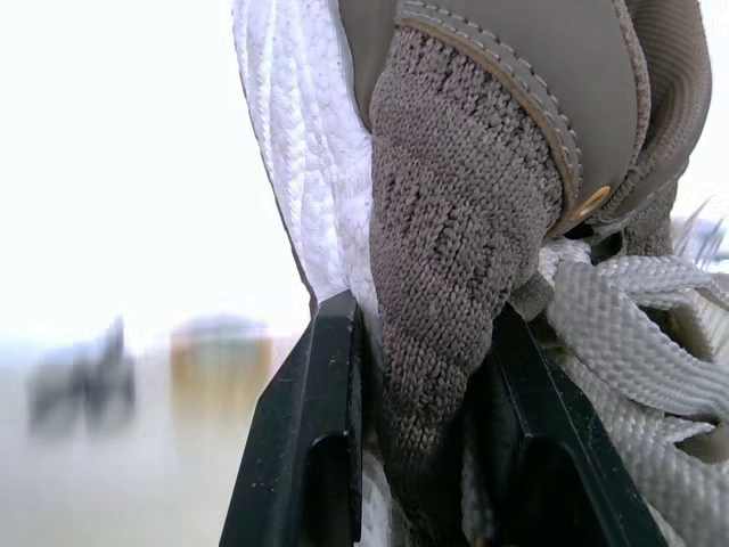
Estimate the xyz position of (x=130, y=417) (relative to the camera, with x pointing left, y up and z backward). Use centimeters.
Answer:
(24.0, -15.0, -44.9)

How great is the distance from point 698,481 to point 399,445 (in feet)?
0.155

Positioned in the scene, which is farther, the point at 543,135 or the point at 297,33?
the point at 297,33

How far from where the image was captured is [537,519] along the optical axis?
0.197ft

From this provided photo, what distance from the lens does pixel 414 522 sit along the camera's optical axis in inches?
2.80

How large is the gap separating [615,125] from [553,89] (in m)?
0.014

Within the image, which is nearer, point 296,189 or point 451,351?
point 451,351

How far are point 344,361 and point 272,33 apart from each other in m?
0.084

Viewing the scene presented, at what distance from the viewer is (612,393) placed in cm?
8.1

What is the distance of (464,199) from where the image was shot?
0.064m

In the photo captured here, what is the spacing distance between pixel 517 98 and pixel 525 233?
0.019 metres

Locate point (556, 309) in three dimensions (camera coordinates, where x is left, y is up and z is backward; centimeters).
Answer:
(-3.4, -0.7, -8.0)

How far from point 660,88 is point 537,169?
0.129ft

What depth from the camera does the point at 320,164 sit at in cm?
10.4

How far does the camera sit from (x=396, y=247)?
0.219ft

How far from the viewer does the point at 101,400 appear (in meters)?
0.466

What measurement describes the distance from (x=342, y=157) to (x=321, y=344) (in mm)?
48

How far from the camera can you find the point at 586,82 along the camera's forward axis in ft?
0.217

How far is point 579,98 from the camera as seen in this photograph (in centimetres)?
6.6

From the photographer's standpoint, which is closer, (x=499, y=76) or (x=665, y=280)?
(x=499, y=76)

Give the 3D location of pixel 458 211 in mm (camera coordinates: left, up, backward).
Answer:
(-13, 8, -64)
